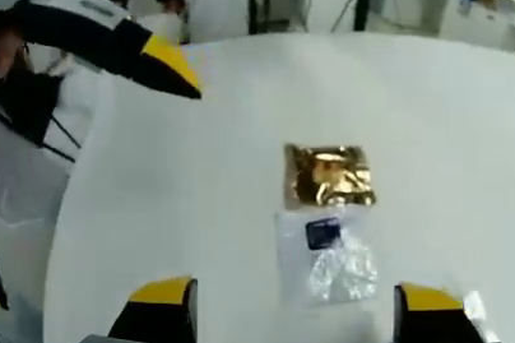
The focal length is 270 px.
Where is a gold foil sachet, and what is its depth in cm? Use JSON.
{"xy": [325, 176], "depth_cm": 20.0}
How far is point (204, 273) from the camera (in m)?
0.14
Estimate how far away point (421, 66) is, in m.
0.38
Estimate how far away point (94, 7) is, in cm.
10.8
